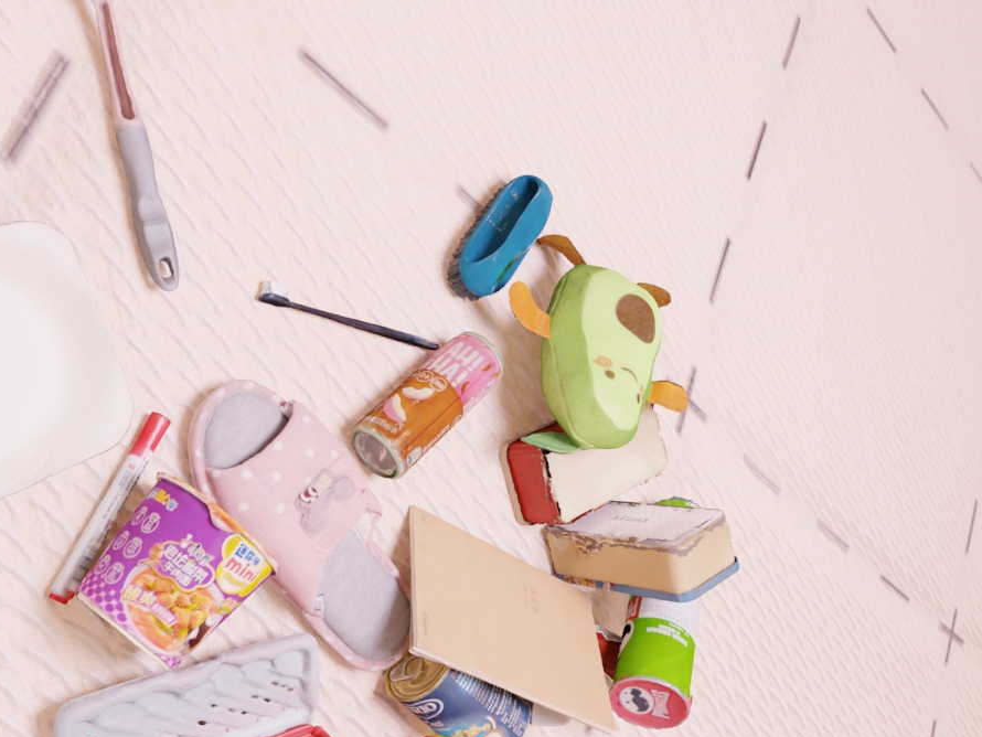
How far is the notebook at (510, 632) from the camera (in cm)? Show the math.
Opposite edges: (410, 507), (613, 730)
Real size across the view ~ 25.8 cm
Size in the image = sqrt((613 - 410)**2 + (730 - 507)**2) = 302 px
Focal length ~ 1010 px
Distance from the camera = focal length * real size / size in the image = 1010 * 25.8 / 302 = 86.3 cm
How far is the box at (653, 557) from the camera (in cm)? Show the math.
Opposite edges: (547, 550), (734, 551)
Real size across the view ~ 17.2 cm
Size in the image = sqrt((734 - 547)**2 + (551 - 550)**2) = 187 px
Distance from the camera = focal length * real size / size in the image = 1010 * 17.2 / 187 = 92.9 cm
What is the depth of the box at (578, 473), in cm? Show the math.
Opposite edges: (509, 490), (666, 449)
Real size across the view ~ 15.6 cm
Size in the image = sqrt((666 - 509)**2 + (490 - 449)**2) = 162 px
Distance from the camera = focal length * real size / size in the image = 1010 * 15.6 / 162 = 97.3 cm
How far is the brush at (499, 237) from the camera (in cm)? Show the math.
Opposite edges: (540, 178), (461, 297)
Real size across the view ~ 13.0 cm
Size in the image = sqrt((540 - 461)**2 + (297 - 178)**2) = 143 px
Distance from the camera = focal length * real size / size in the image = 1010 * 13.0 / 143 = 91.8 cm
